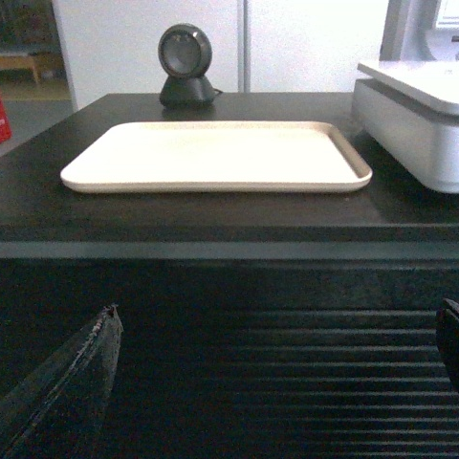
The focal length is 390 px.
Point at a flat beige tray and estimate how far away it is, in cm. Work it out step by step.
Pixel: (214, 156)
Edges: (76, 156), (360, 156)
Apparent span = 360 − 76 = 284 px
Real span ≈ 31.1 cm
Distance from the camera = focal length × real span ÷ apparent span = 390 × 31.1 ÷ 284 = 42.7 cm
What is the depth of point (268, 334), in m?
0.352
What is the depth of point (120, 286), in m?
0.334
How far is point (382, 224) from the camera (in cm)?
31.0
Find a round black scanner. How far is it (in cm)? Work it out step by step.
Pixel: (186, 62)
Edges: (161, 66), (210, 64)
Apparent span = √((210 − 161)² + (66 − 64)²) = 49 px
Real span ≈ 8.6 cm
Distance from the camera = focal length × real span ÷ apparent span = 390 × 8.6 ÷ 49 = 68.4 cm
